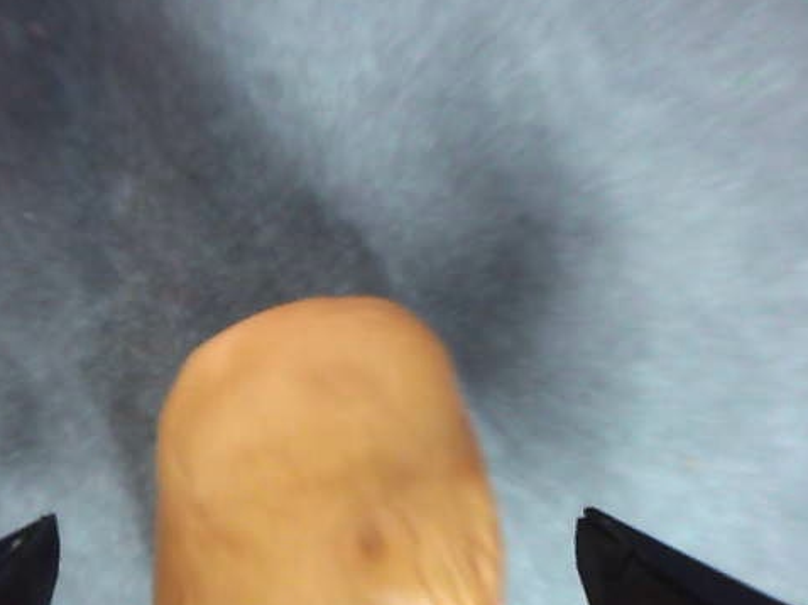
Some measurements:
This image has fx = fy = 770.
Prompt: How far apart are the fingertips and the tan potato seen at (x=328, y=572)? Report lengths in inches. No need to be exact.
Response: 1 inch

